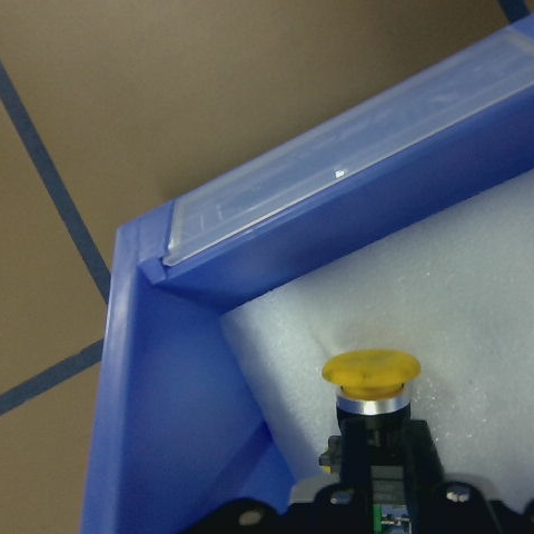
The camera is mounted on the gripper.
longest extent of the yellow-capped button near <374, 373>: 37 millimeters.
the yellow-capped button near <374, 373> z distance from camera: 190 millimeters.
